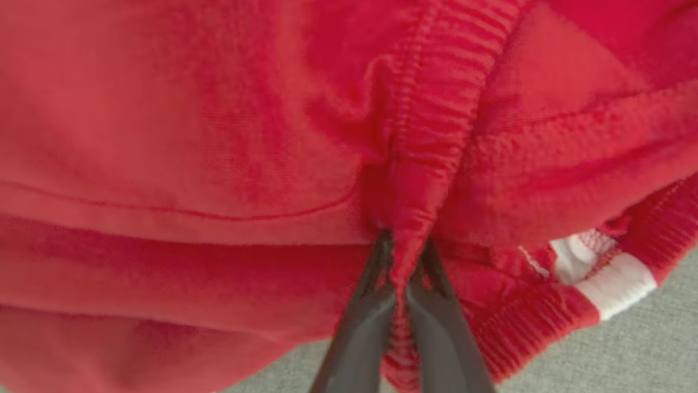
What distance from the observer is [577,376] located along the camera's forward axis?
9.2 centimetres

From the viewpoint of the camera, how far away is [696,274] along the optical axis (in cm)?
8.5

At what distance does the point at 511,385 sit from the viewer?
0.096 m

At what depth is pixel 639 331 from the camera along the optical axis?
0.089 metres

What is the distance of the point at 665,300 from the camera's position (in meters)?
0.087
